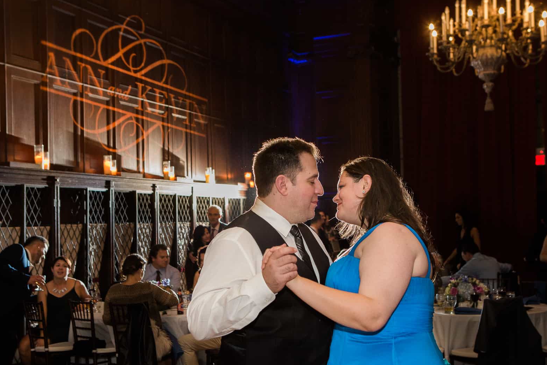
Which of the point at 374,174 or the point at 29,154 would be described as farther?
the point at 29,154

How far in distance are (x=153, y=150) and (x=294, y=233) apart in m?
5.87

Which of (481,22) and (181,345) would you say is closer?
(181,345)

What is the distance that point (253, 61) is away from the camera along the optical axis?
9.93 m

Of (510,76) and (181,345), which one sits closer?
(181,345)

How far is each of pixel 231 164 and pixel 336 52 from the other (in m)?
3.04

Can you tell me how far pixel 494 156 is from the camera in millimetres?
10104

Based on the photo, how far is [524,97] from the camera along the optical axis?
991 cm

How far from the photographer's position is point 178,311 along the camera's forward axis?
5439 mm

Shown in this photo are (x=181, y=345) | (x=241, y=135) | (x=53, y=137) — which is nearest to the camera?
(x=181, y=345)

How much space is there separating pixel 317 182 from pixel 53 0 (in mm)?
5280

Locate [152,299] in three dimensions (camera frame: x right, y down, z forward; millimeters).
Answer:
(-988, 956, 5067)

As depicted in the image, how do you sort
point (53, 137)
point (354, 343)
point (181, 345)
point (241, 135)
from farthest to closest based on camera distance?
point (241, 135), point (53, 137), point (181, 345), point (354, 343)

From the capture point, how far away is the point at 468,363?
4969 mm

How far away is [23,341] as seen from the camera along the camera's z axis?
561cm

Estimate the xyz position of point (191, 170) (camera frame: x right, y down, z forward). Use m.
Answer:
(-1.10, -0.16, 8.38)

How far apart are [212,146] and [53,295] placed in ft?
12.3

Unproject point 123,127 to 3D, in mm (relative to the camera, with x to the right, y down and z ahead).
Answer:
(-1728, -635, 7205)

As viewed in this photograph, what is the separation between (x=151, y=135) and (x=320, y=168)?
3.90 metres

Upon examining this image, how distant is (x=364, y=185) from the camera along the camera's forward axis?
2.01 metres

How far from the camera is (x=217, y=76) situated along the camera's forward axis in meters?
9.04

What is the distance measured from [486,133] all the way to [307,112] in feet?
9.99

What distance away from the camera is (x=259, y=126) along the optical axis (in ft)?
32.7
